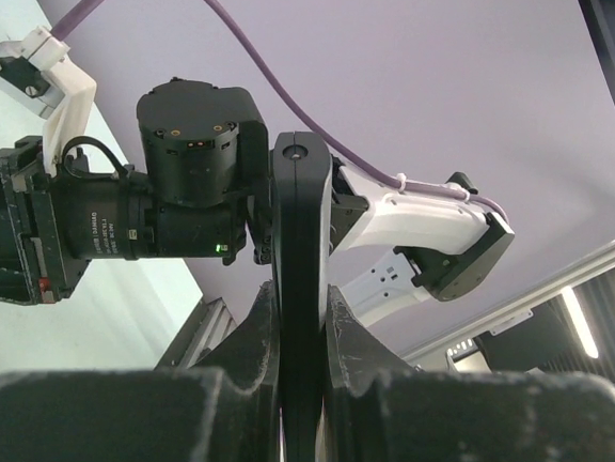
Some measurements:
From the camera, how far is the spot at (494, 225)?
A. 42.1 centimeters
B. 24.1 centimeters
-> A
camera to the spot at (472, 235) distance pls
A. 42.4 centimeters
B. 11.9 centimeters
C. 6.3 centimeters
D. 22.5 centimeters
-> A
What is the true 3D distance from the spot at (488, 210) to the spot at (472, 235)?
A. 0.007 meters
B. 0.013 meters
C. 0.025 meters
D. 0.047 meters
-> D
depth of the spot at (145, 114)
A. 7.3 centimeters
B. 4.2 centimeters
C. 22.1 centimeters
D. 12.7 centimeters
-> C
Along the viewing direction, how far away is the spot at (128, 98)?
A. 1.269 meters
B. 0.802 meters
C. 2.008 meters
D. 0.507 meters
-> B
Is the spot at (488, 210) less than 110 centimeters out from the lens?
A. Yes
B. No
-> A
